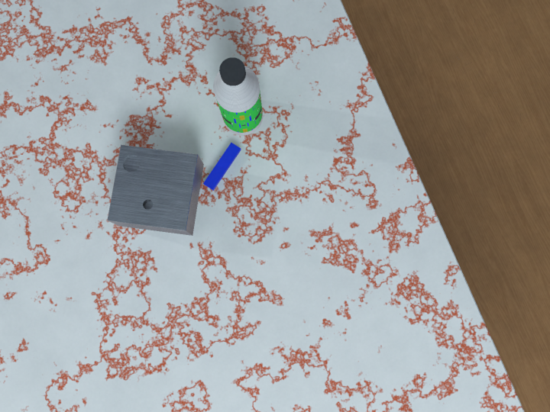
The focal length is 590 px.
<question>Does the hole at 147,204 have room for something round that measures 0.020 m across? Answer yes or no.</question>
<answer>no</answer>
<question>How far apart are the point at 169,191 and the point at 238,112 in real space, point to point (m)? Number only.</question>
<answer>0.141</answer>
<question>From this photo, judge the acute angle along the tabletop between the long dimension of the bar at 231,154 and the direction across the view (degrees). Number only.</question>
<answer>57</answer>
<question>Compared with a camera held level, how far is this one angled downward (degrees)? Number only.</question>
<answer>81</answer>
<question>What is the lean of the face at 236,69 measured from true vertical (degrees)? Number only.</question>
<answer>90</answer>
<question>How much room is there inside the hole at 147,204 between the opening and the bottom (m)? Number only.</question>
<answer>0.012</answer>
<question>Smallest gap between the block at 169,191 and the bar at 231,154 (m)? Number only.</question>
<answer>0.005</answer>
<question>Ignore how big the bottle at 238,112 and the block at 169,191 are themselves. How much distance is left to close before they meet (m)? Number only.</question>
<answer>0.062</answer>
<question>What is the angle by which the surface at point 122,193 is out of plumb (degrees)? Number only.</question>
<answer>90</answer>
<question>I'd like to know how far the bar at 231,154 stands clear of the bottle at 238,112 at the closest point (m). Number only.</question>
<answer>0.015</answer>
